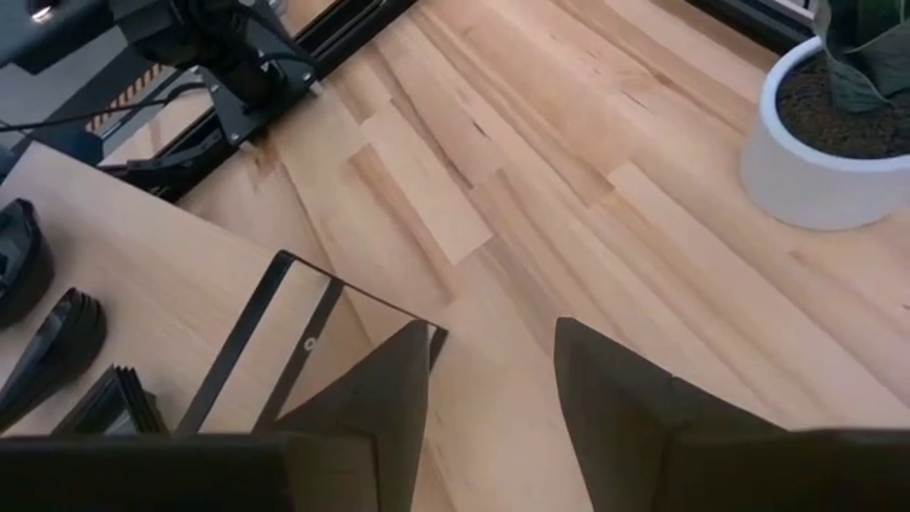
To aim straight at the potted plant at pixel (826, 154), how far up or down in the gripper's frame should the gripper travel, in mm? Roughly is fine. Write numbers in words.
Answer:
twenty-three millimetres up
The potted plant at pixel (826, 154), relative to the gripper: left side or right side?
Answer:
right
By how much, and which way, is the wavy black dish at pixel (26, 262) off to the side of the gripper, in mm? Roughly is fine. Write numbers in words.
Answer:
two hundred ninety-nine millimetres left
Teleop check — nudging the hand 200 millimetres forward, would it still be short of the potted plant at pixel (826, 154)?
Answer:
no
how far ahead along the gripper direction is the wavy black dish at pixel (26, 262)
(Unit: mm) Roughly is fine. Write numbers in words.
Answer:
one hundred ninety-one millimetres
